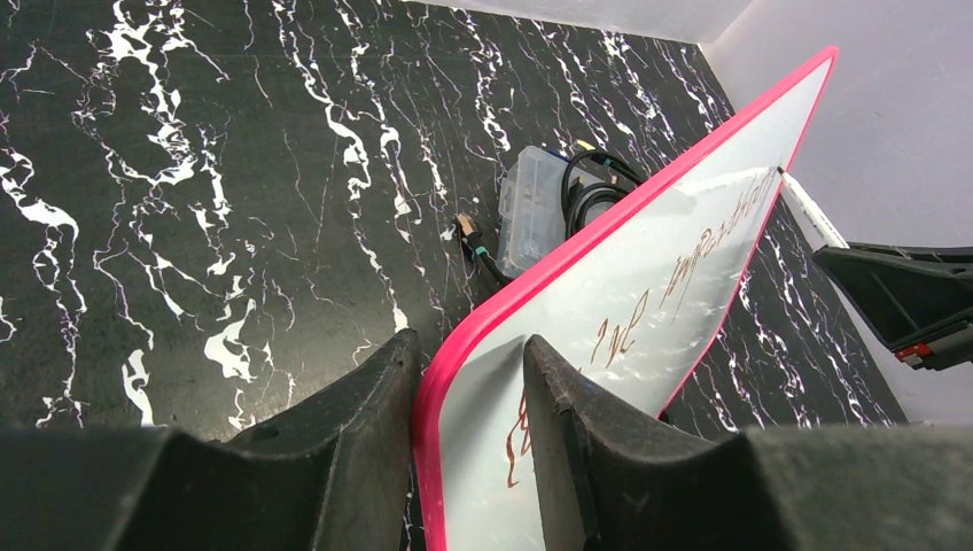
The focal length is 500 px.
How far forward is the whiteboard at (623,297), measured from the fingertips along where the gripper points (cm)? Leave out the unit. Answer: 4.5
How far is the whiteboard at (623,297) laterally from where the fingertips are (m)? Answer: 0.063 right
